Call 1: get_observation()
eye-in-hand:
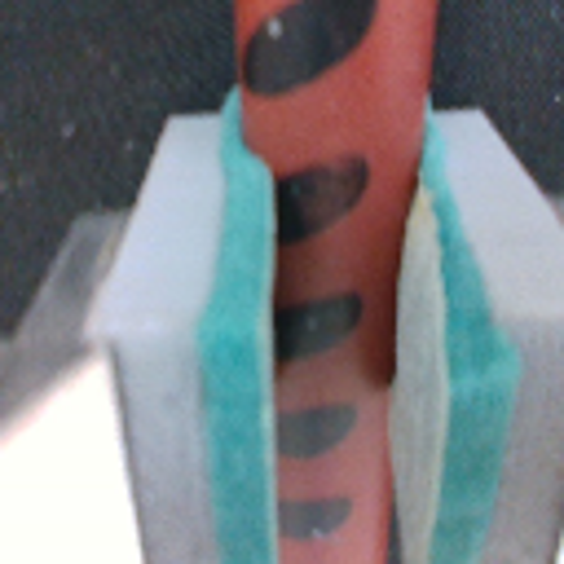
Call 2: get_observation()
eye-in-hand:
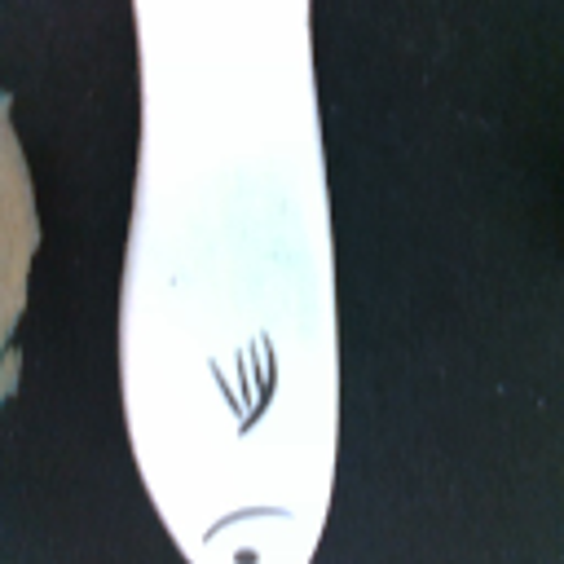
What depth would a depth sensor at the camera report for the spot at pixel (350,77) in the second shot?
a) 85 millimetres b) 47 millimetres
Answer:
a)
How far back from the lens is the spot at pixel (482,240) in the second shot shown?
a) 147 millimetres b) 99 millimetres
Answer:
b)
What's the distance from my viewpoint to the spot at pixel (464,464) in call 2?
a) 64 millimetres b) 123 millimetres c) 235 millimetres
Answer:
b)
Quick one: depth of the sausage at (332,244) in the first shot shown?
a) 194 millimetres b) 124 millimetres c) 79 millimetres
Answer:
c)
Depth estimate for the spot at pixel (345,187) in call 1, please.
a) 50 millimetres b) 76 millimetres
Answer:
b)
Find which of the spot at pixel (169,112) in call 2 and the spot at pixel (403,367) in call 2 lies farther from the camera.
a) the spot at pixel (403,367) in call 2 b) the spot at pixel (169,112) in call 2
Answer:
a)
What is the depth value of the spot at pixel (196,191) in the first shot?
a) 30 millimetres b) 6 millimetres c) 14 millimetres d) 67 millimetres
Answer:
d)
